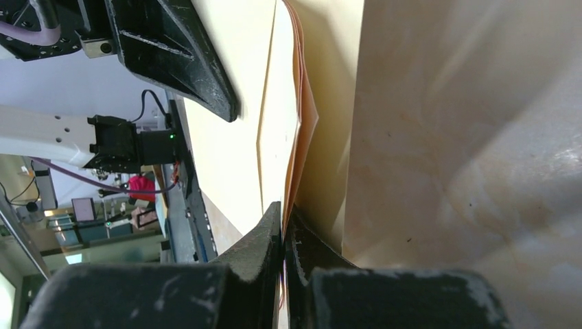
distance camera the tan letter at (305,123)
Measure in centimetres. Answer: 11.6
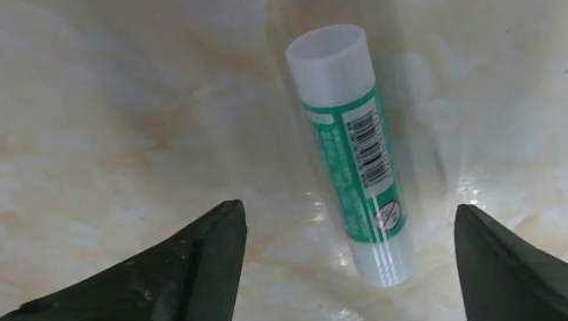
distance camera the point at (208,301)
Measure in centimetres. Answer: 11.5
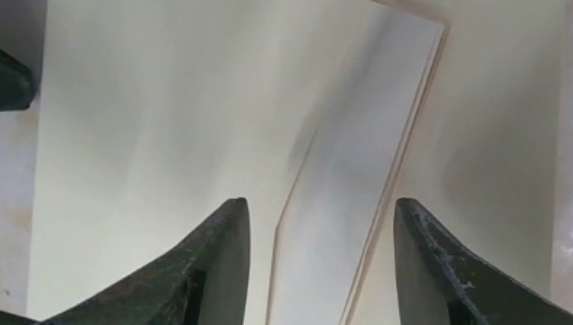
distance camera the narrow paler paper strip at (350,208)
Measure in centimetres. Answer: 17.3
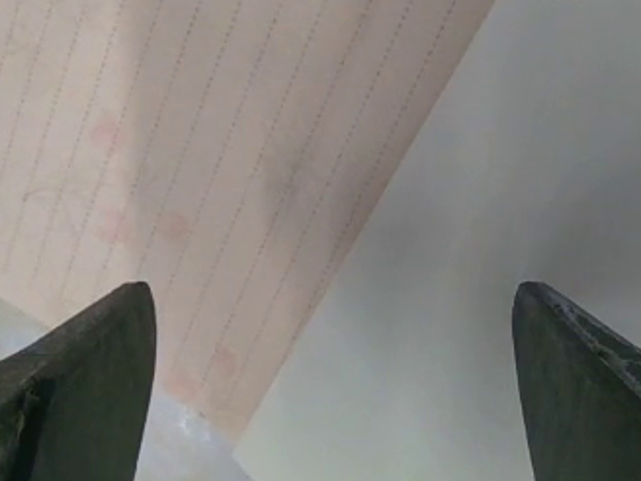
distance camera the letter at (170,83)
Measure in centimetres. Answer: 18.4
